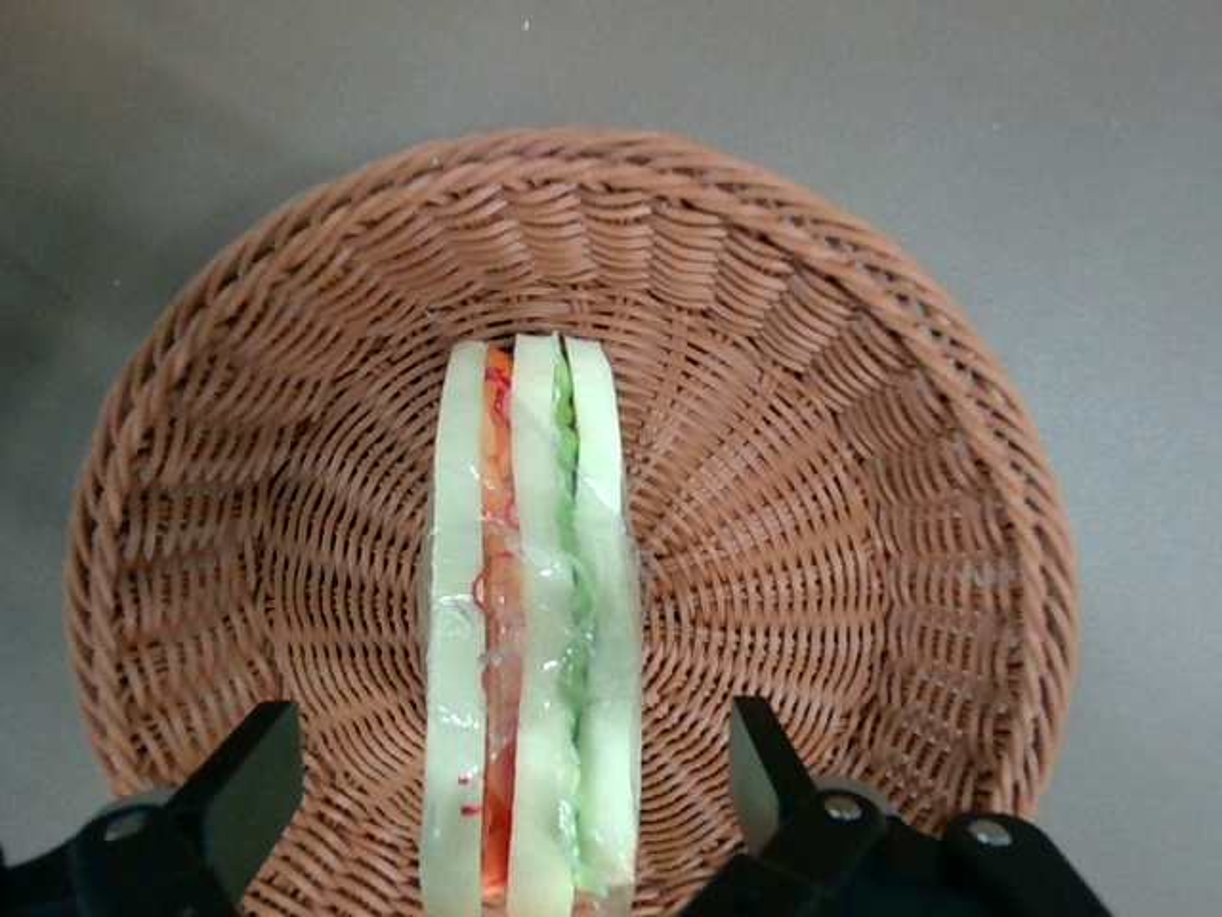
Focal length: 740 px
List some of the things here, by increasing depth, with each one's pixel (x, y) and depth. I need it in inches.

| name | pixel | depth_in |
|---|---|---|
| wrapped sandwich | [531, 600] | 6.8 |
| brown wicker basket | [846, 514] | 9.6 |

